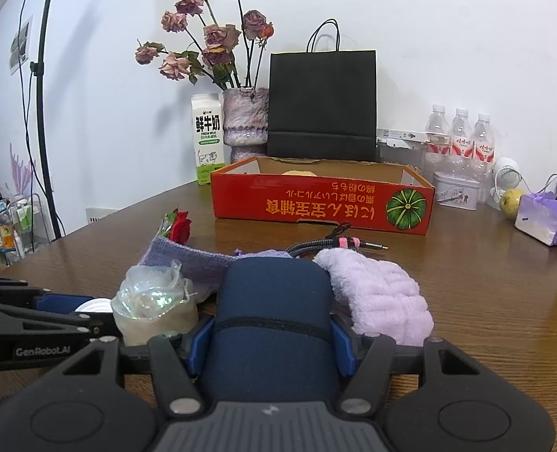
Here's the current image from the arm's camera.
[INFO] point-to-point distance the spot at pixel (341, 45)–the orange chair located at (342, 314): Not in this picture
